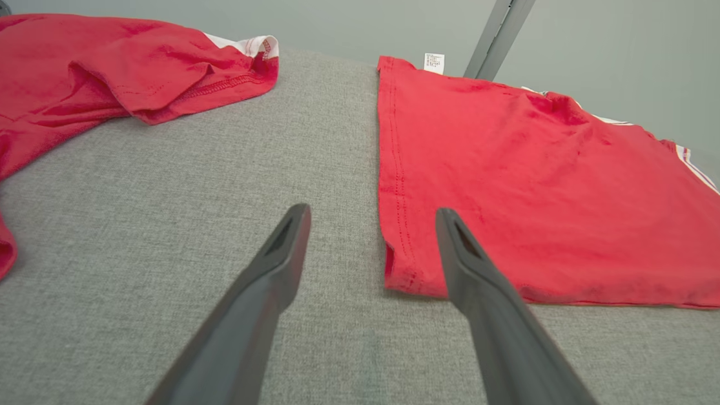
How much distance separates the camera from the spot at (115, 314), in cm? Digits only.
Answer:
12.8
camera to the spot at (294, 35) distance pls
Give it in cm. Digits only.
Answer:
62.8
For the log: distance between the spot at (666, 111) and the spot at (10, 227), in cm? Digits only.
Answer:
113.2
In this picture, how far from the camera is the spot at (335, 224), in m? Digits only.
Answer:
0.180
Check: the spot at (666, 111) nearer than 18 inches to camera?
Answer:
No.
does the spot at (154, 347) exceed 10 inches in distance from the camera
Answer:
No.
